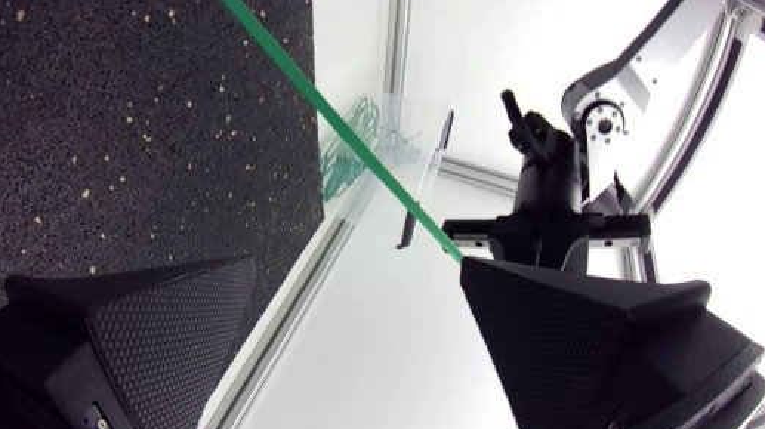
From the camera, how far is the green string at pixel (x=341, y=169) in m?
approx. 0.579 meters
